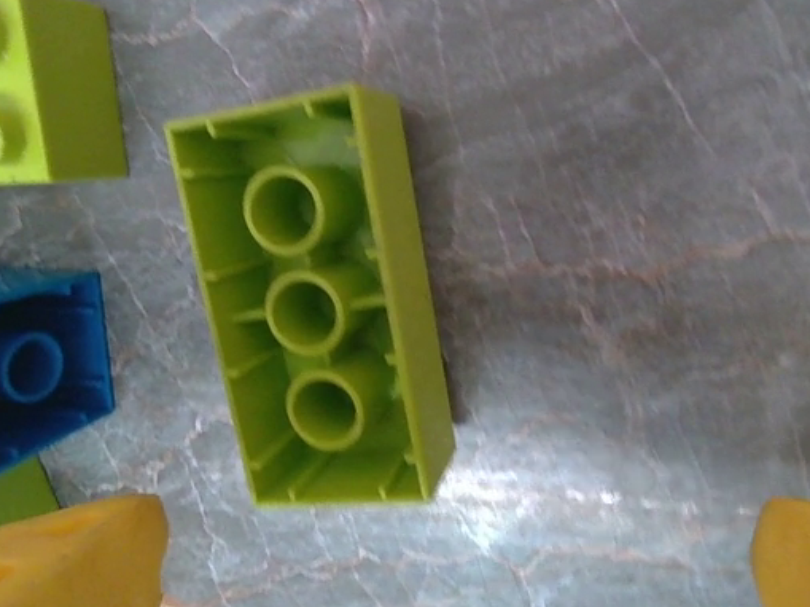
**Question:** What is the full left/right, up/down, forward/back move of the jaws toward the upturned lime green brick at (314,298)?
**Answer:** I'd say 2.4 centimeters left, 2.7 centimeters up and 2.3 centimeters forward.

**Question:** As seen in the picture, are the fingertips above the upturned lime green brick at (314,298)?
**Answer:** No.

